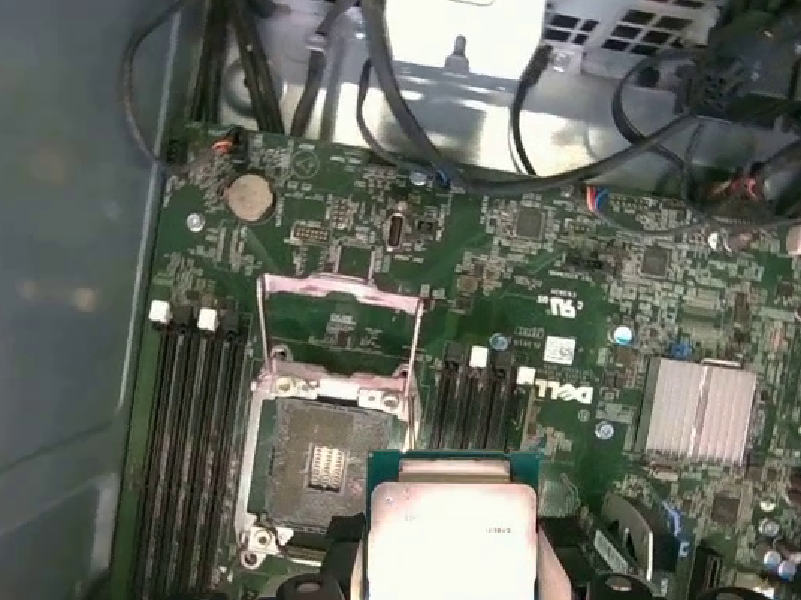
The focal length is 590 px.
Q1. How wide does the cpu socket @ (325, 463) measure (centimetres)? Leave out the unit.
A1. 8

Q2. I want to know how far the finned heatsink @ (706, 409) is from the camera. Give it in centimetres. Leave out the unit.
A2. 26

